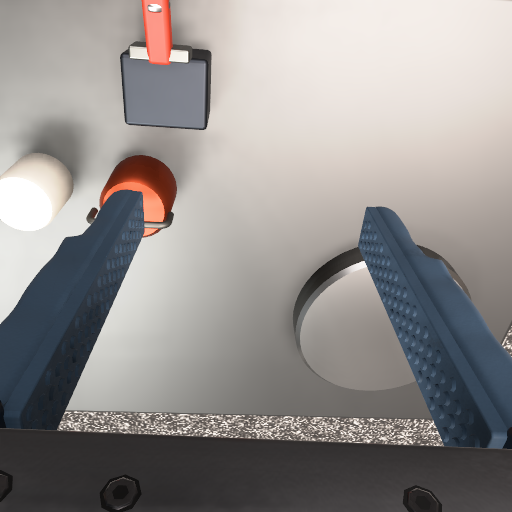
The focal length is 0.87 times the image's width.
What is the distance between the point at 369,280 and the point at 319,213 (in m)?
0.148

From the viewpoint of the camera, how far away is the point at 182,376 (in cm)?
98.2

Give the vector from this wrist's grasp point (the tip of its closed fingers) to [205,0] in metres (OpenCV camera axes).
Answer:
(-0.067, -0.329, 0.435)

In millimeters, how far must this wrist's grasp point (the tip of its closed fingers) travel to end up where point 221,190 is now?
594

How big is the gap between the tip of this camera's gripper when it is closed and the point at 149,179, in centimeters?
51.6

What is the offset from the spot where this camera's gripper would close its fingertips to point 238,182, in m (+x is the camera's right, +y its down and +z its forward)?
(-0.028, -0.108, 0.577)

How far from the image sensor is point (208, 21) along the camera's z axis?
0.617 metres

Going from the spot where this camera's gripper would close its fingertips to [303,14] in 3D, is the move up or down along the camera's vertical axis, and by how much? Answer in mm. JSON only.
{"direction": "up", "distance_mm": 317}

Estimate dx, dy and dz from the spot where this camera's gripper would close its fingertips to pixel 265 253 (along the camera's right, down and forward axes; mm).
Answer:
(18, 9, 653)

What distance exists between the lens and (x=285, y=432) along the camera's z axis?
7.750 ft

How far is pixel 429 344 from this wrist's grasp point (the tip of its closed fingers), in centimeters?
8.2

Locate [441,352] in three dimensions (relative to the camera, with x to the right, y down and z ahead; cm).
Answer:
(4.1, 2.1, 10.0)

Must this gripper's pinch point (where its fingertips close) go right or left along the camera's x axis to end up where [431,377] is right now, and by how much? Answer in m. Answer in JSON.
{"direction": "right", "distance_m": 0.041}

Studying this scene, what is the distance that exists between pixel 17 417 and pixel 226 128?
66.0 cm

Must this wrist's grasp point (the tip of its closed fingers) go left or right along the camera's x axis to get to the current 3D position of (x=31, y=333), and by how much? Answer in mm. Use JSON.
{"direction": "left", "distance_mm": 45}

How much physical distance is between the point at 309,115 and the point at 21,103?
43.0 centimetres

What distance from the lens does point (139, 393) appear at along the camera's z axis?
1.006 m

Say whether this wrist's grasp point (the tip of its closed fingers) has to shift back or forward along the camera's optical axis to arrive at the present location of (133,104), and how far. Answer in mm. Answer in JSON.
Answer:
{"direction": "forward", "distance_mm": 417}

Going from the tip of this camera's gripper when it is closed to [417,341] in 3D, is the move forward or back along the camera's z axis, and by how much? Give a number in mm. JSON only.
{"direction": "back", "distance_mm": 56}

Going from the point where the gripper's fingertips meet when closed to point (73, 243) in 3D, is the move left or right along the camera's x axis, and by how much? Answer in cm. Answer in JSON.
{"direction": "left", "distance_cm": 5.0}
